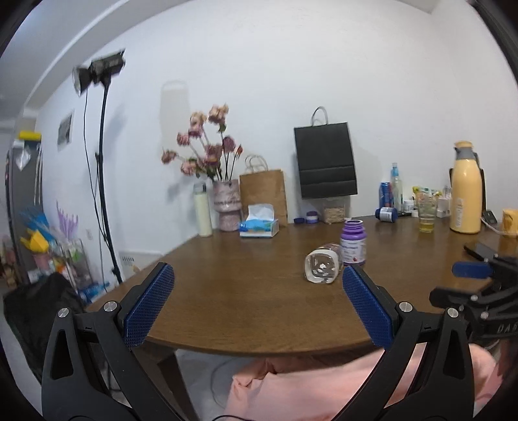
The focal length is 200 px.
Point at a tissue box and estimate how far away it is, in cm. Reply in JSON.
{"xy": [258, 228], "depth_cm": 75.4}
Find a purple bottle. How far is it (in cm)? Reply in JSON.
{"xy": [353, 239], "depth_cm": 40.2}
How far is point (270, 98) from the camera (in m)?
0.935
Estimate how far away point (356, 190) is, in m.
0.791
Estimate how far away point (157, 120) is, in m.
1.032
